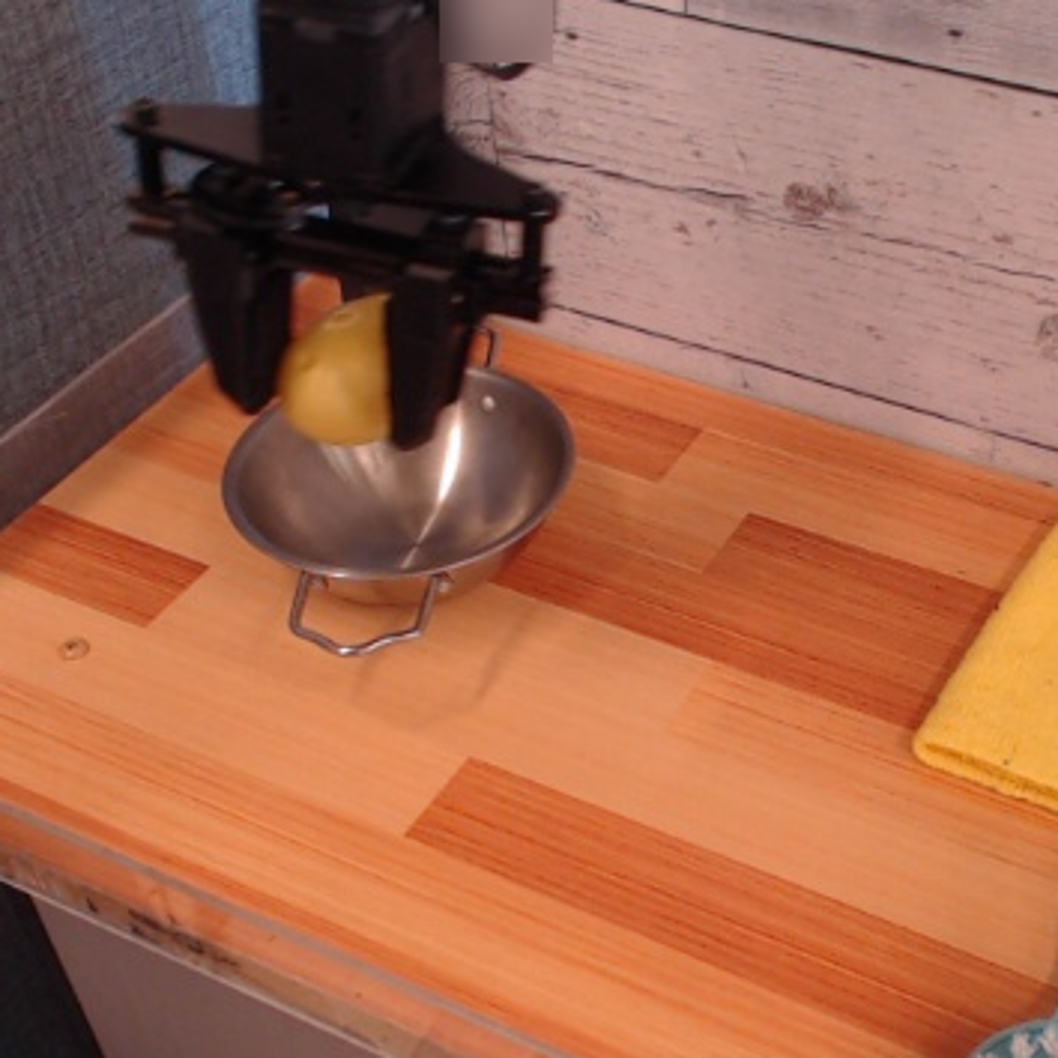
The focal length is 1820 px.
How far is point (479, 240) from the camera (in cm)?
42.1
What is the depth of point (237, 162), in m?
0.405
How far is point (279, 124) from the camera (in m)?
0.396
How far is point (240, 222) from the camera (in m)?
0.420
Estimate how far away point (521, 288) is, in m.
0.417
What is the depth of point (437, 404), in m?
0.433
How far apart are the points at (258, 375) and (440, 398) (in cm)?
5.0
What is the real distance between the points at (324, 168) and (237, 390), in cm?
6.6
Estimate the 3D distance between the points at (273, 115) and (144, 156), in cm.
4.2
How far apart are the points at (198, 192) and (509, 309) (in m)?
0.076
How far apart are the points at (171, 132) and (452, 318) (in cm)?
7.5
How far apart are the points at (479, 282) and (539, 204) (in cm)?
2.4
